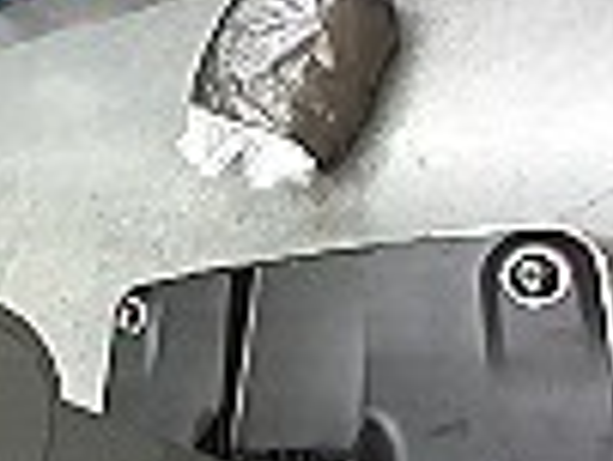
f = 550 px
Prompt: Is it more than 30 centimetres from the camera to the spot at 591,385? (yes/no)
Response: Yes

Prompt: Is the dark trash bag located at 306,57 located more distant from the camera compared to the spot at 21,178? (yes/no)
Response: No

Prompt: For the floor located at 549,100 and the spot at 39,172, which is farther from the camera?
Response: The spot at 39,172

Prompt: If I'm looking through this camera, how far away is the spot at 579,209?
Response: 78.1 centimetres

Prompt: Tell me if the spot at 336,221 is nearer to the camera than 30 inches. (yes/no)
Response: No

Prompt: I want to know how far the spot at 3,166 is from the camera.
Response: 155.7 centimetres

